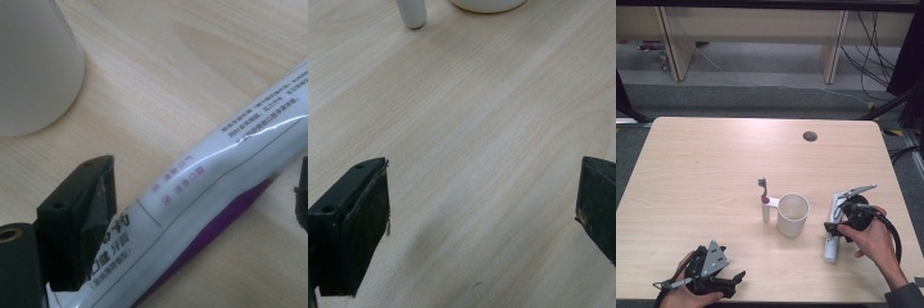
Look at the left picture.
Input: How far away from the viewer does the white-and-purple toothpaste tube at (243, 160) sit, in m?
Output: about 0.108 m
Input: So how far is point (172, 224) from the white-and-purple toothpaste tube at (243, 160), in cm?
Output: about 3.7 cm
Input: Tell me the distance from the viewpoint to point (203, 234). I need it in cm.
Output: about 11.3 cm
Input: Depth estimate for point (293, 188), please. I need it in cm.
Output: about 12.6 cm
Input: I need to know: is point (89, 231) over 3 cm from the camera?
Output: yes
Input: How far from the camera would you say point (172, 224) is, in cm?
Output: about 10.7 cm
